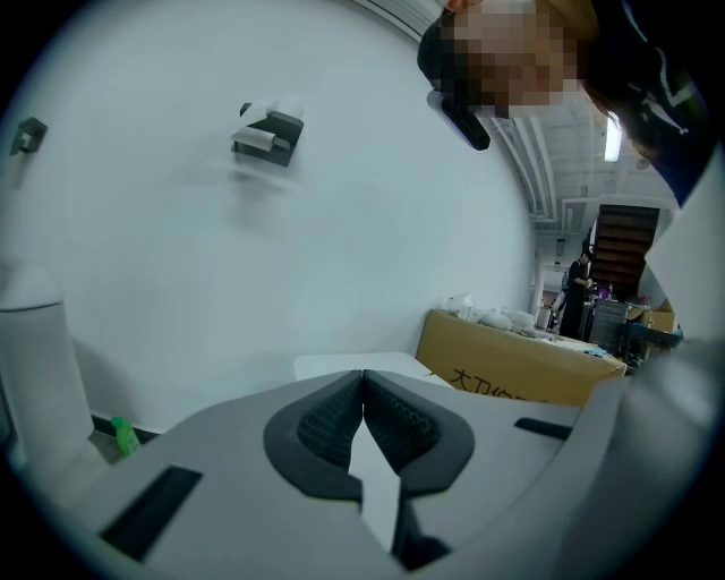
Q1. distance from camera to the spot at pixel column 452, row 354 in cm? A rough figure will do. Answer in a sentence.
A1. I'd say 67 cm.

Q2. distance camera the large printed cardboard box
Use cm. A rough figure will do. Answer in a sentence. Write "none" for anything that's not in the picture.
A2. It's 45 cm away.

